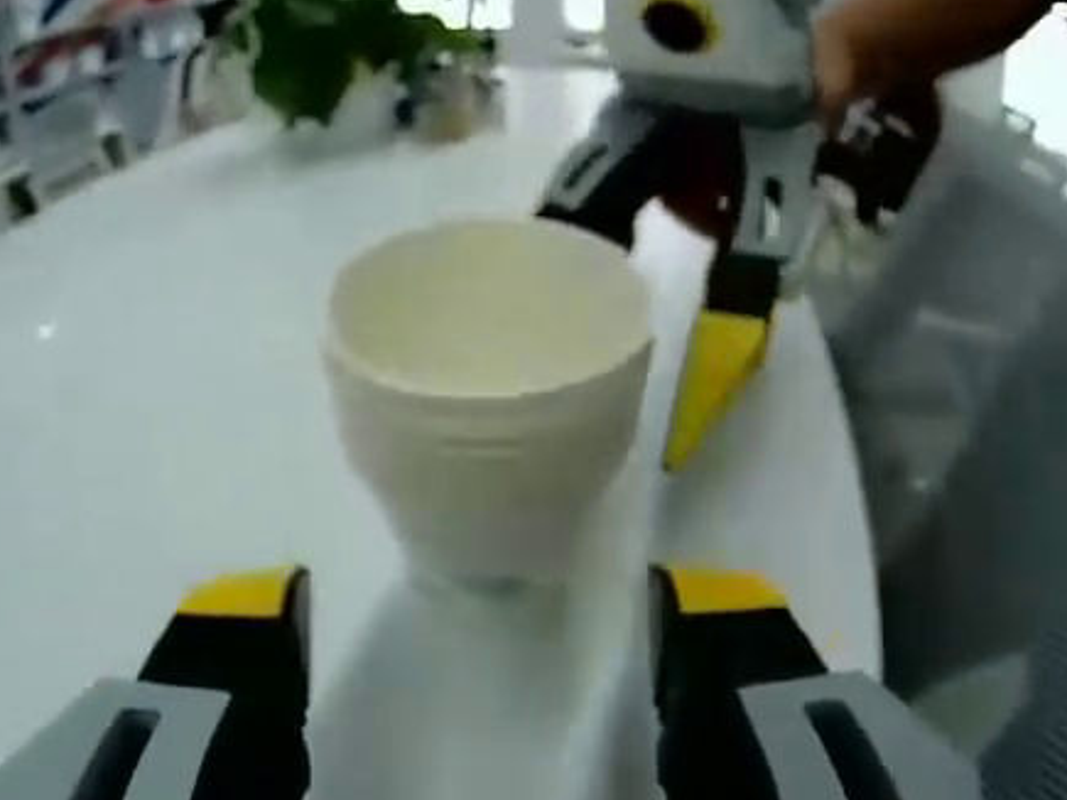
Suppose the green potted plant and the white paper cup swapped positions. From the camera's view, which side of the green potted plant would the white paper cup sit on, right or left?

Left.

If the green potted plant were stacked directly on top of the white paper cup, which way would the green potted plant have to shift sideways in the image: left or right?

Right.

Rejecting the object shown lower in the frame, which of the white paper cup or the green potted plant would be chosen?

The green potted plant.

